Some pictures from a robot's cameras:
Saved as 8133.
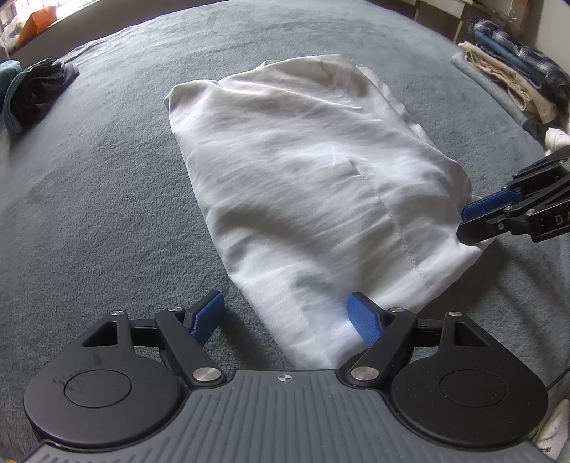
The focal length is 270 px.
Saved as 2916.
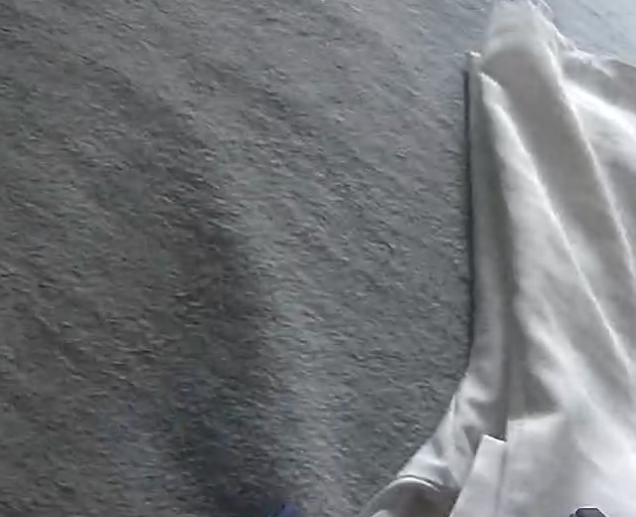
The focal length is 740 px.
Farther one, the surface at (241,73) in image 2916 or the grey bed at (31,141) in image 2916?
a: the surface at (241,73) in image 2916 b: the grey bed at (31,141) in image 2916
a
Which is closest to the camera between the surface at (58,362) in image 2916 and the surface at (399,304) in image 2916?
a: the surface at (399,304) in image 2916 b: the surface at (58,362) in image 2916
b
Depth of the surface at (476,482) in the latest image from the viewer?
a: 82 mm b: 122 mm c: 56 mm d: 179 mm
d
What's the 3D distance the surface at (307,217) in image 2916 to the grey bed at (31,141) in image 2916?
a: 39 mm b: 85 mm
b
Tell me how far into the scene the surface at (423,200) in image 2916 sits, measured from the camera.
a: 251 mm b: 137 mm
a
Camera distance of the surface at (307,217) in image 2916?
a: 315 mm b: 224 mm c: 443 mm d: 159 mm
b
